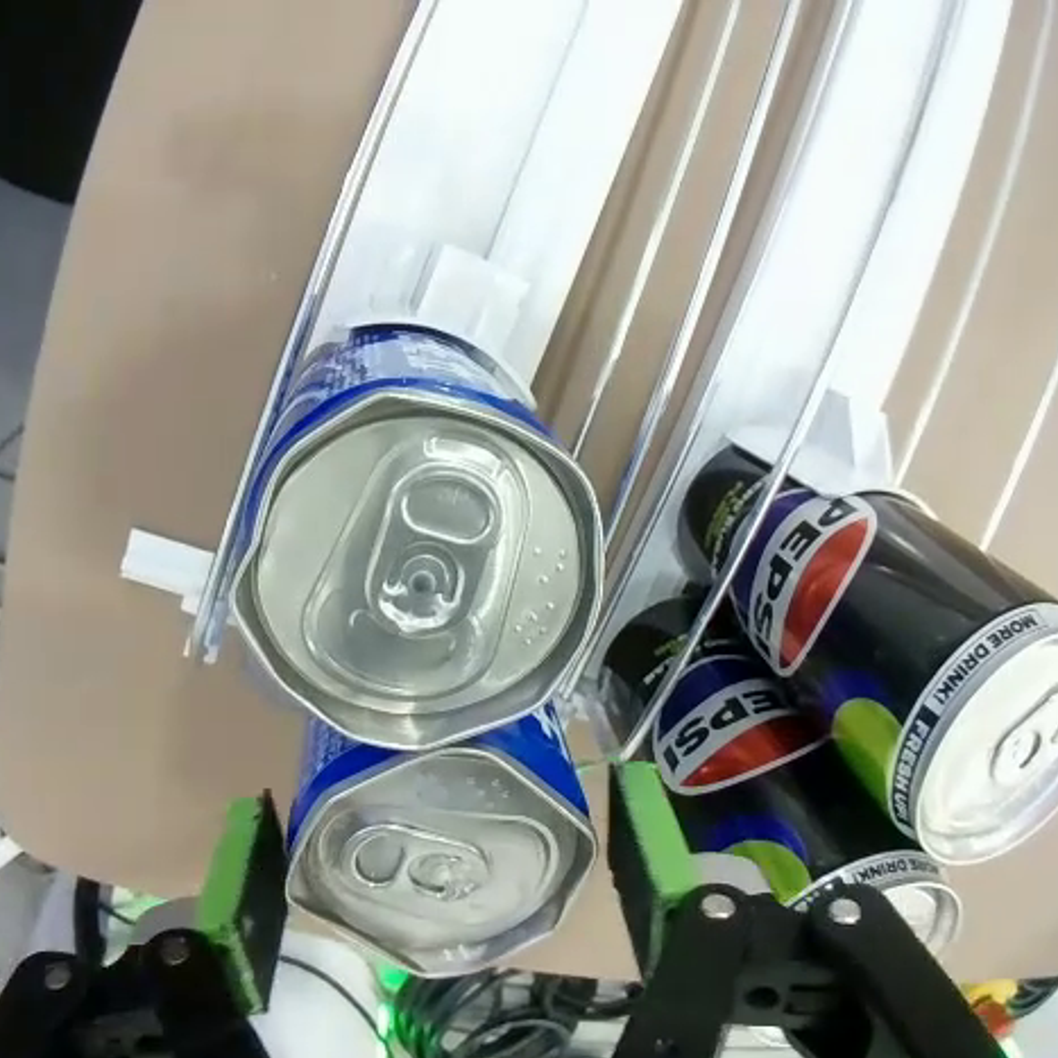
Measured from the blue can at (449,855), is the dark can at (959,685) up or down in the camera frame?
up
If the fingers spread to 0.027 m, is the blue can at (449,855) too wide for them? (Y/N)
Y
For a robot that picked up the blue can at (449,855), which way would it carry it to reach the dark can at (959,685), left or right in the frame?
right
